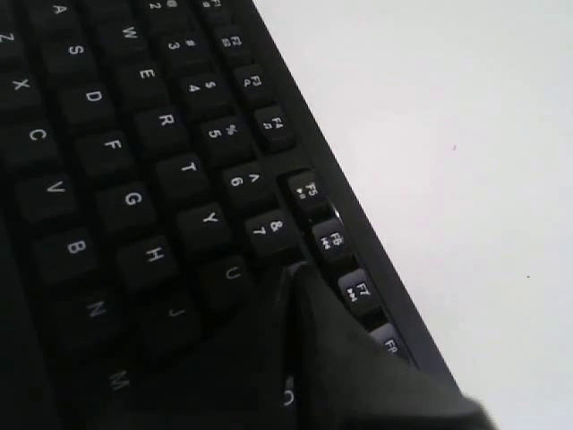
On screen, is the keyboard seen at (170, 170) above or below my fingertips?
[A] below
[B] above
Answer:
[B]
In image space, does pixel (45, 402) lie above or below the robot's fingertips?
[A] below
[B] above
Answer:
[A]
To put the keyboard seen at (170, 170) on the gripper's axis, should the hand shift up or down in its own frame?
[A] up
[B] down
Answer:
[A]
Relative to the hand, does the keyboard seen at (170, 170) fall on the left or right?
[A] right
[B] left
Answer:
[B]
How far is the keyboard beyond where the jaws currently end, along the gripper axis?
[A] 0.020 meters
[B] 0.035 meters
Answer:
[B]
